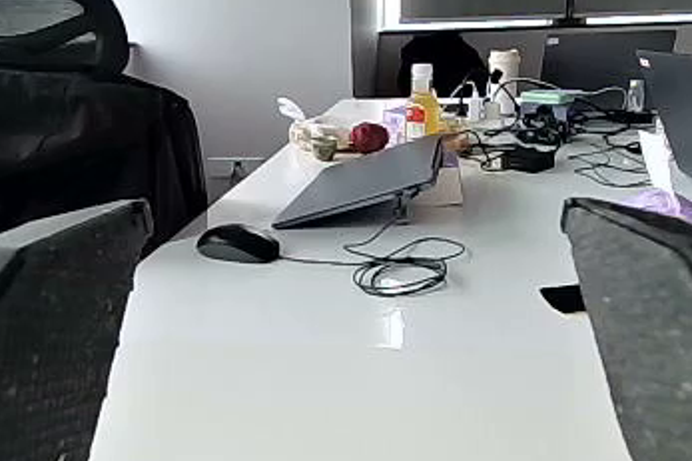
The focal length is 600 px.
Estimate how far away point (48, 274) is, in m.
0.070
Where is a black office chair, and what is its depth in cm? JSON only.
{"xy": [8, 86], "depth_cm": 74.6}
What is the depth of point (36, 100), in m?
0.744
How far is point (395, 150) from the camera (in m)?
1.020
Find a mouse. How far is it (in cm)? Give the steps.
Location: (238, 246)
Edges: (200, 239), (279, 248)
Span in the image = √((279 - 200)² + (248 - 239)²) = 80 px
True span ≈ 9.8 cm
Depth = focal length × true span / span in the image = 600 × 9.8 / 80 = 73.5 cm
